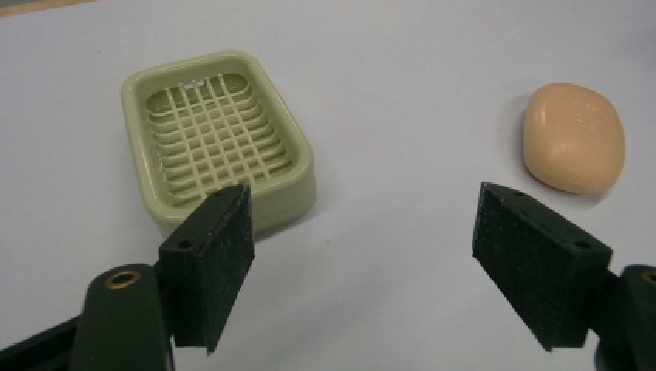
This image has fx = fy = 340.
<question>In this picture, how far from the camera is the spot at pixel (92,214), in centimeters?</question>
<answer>Roughly 18.4 cm</answer>
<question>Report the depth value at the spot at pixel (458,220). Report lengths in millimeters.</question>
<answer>Roughly 189 mm</answer>
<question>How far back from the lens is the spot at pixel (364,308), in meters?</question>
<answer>Roughly 0.159 m</answer>
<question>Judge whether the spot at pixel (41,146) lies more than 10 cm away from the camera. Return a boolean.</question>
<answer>True</answer>
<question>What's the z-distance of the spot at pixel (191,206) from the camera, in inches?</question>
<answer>Roughly 6.7 in</answer>
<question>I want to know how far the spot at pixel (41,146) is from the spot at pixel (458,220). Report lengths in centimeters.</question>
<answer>Roughly 26.1 cm</answer>
